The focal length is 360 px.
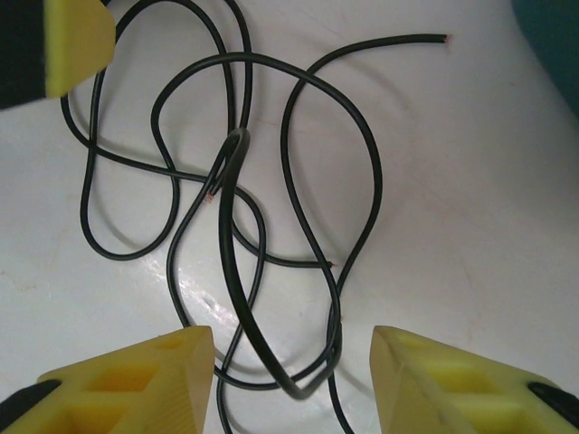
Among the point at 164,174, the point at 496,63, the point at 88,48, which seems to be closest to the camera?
the point at 88,48

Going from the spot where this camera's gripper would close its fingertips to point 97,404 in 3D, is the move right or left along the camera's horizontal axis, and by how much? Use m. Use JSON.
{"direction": "left", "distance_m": 0.034}

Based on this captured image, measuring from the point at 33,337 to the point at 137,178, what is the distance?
0.106 meters

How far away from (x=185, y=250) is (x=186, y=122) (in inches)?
2.34

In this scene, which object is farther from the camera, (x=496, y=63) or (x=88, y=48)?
(x=496, y=63)

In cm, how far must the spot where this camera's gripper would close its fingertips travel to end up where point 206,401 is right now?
2.6

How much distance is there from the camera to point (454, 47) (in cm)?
14.1

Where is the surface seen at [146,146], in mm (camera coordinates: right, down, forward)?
(-67, -33, 167)

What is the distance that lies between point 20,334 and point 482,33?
263mm

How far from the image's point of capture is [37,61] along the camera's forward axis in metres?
0.087

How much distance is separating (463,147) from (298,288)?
0.303 ft

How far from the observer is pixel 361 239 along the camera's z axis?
153 millimetres

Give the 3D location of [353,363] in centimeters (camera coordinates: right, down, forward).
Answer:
(3.0, 6.6, 16.1)

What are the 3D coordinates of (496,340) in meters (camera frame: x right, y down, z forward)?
(0.089, 0.053, 0.150)

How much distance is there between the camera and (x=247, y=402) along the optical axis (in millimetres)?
171

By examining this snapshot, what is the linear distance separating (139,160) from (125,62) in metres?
0.046

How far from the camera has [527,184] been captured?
14.2cm

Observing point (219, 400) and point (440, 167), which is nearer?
point (440, 167)

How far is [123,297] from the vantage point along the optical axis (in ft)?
0.579

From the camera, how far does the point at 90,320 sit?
7.12 inches

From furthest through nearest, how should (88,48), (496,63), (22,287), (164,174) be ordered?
(22,287)
(164,174)
(496,63)
(88,48)

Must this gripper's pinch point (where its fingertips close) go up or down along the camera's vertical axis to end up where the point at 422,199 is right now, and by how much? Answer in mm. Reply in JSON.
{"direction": "up", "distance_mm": 41}

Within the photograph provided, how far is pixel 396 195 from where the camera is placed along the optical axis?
0.151 m

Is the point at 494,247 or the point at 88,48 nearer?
the point at 88,48

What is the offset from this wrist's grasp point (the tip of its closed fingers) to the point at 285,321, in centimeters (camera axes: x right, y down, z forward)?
(-0.2, 1.5, 7.0)

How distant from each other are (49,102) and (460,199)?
0.197 metres

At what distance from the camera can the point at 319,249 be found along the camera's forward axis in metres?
0.156
